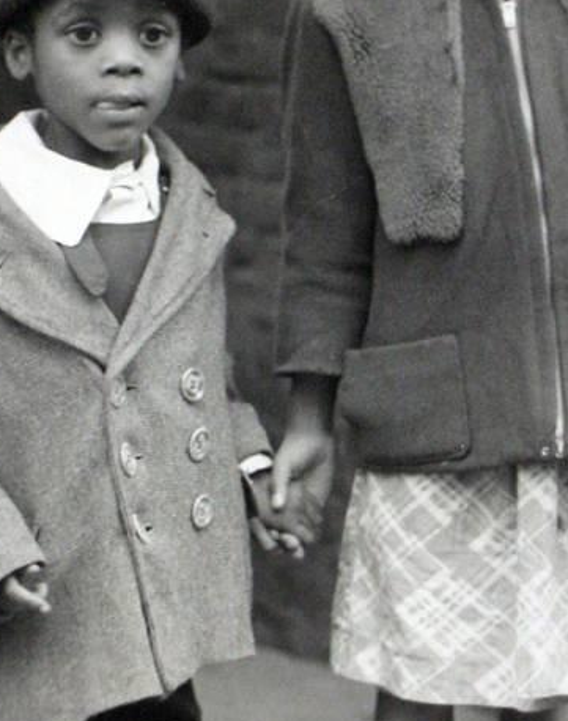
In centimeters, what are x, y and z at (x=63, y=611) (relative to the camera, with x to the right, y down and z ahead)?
(-27, 30, 239)

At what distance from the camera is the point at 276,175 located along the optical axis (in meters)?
4.41

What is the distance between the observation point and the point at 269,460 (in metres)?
2.59

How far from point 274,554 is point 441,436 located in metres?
2.18

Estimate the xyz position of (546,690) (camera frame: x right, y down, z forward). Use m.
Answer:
(0.34, 0.42, 2.50)

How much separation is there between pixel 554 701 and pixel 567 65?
83 cm

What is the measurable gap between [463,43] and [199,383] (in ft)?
1.80

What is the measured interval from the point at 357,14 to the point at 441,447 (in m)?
0.56

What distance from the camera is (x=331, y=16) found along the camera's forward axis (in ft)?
8.31

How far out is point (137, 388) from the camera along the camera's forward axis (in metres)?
2.41

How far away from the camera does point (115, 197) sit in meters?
2.46

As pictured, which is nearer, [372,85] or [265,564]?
[372,85]

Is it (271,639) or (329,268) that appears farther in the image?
(271,639)

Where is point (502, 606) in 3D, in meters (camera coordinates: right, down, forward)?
(0.28, 0.32, 2.53)

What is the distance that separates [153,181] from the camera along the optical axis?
2515 millimetres

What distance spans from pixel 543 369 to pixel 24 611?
0.71m

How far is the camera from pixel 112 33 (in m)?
2.39

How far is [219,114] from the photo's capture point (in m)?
4.60

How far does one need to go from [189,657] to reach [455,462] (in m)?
0.41

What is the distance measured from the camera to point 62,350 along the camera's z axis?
238 centimetres
